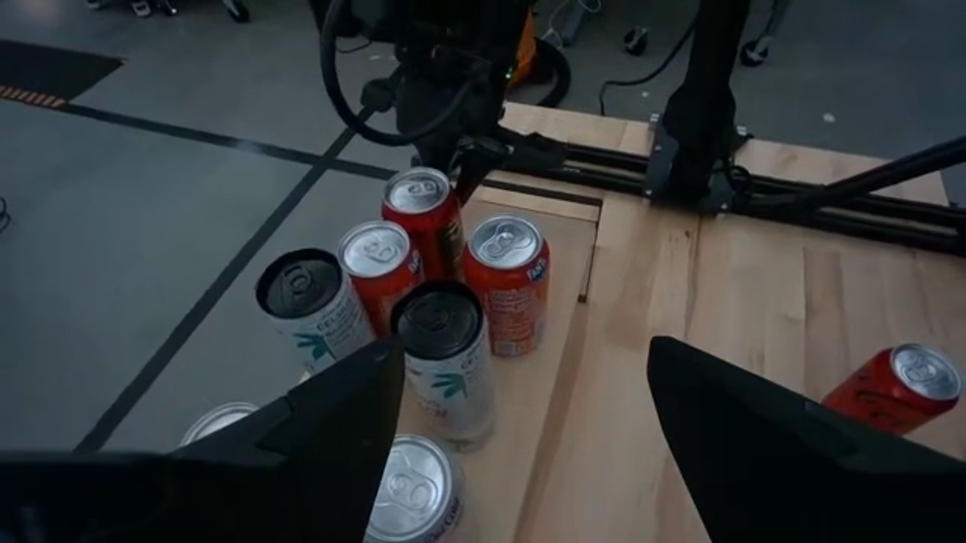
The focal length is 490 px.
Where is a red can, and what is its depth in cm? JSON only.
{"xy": [903, 389], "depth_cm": 42.0}
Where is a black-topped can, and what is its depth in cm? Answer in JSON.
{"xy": [438, 319], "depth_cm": 28.1}
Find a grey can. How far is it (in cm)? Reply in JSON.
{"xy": [417, 507], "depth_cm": 24.7}
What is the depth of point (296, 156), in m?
2.202
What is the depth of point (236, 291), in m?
1.730
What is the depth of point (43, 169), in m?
2.222
